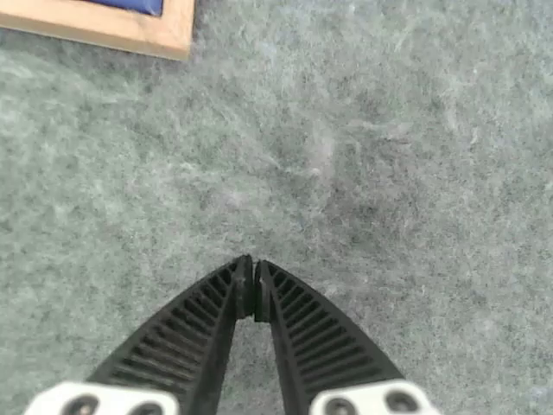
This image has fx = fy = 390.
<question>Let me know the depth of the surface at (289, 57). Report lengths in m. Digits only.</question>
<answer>0.155</answer>
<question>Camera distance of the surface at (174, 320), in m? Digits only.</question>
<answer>0.097</answer>
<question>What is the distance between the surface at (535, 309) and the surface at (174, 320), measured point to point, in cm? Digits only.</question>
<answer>17.0</answer>
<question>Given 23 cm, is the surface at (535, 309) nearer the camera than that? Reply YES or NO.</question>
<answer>YES</answer>
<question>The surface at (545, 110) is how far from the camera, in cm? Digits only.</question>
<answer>19.2</answer>
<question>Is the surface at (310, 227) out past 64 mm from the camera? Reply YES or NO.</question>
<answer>YES</answer>
